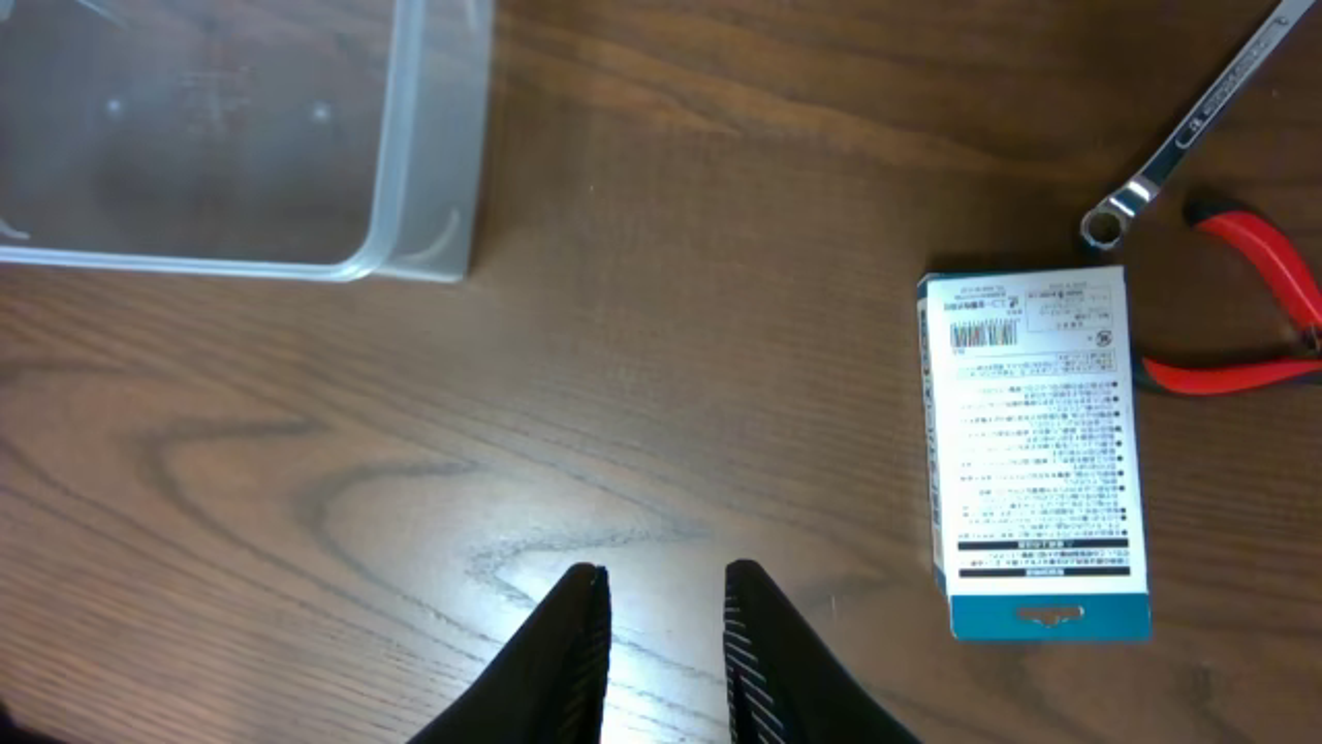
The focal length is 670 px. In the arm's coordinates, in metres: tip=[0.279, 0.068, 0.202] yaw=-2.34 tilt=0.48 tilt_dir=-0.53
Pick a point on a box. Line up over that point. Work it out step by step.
Box: pixel (1040, 556)
Where the gripper would land: (715, 465)
Error right in the image: about 0.131 m
Error up in the image: about -0.032 m
Image right, in the arm's axes = (cos(yaw), sin(yaw)) = (cos(-2.34), sin(-2.34)) = (-0.696, -0.718)
Image up, in the arm's axes = (-sin(yaw), cos(yaw)) = (0.718, -0.696)
Move = error right * image right + error up * image up = 0.131 * (-0.696, -0.718) + (-0.032) * (0.718, -0.696) = (-0.114, -0.072) m
Goal = tip + move = (0.279, 0.068) + (-0.114, -0.072) = (0.165, -0.004) m
Distance to move = sqrt((-0.114)^2 + (-0.072)^2) = 0.135 m
Lined up to begin with (within 0.02 m)? 0.135 >= 0.02, so no
